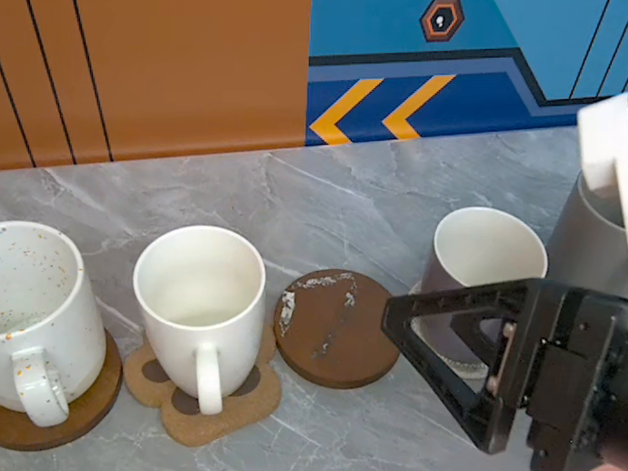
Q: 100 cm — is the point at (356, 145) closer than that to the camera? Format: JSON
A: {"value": true}
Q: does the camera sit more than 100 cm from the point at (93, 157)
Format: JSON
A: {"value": false}
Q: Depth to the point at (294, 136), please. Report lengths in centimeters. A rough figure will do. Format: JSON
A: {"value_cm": 70}
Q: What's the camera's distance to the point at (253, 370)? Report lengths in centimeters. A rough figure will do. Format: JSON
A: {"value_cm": 47}
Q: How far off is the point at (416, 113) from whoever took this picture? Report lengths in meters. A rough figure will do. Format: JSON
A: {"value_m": 0.71}
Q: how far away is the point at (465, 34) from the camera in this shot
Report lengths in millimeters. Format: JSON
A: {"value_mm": 665}
